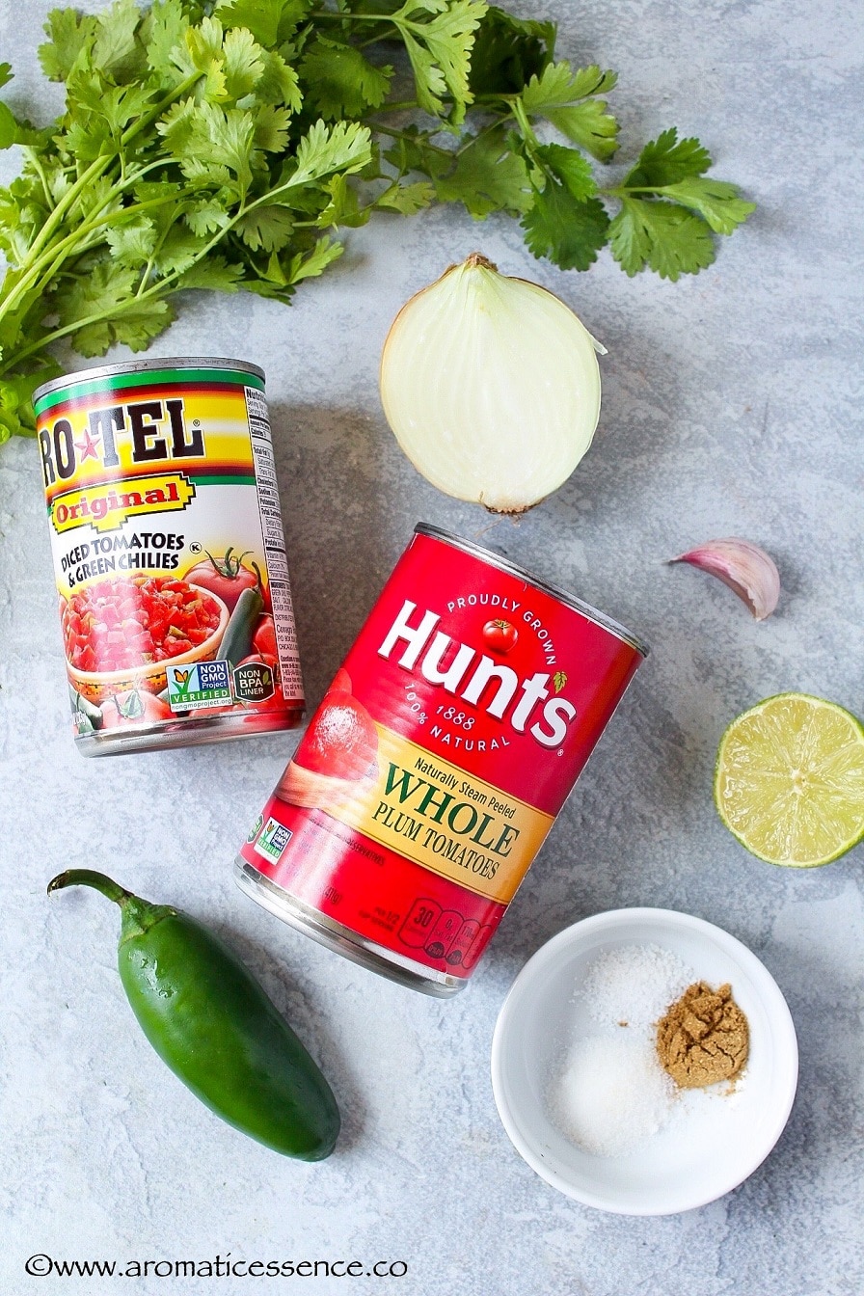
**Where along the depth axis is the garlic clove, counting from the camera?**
I'd estimate 18.1 inches.

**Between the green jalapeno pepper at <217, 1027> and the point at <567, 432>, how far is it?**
Approximately 8.0 inches.

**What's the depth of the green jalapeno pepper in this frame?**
Looks like 17.5 inches.

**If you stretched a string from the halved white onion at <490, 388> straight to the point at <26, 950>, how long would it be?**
The distance is about 8.9 inches.

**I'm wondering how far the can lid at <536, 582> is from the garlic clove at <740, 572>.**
I'd say 3.5 inches.

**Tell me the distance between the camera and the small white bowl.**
Maybe 17.8 inches.

